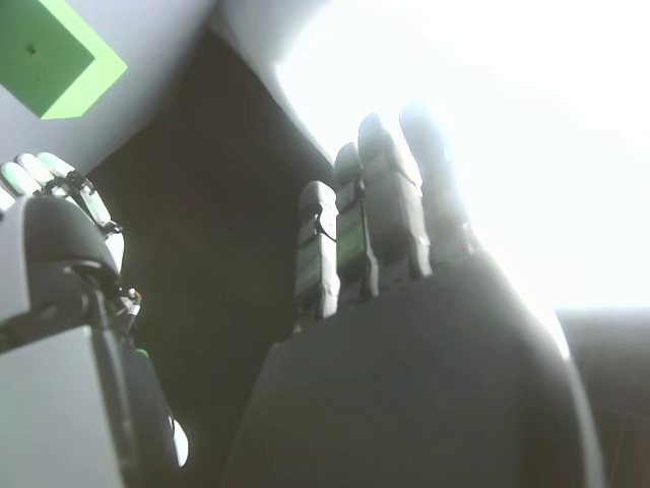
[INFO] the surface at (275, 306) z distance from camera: 879 millimetres
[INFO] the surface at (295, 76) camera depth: 536 millimetres
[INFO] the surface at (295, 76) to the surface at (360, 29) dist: 131 millimetres
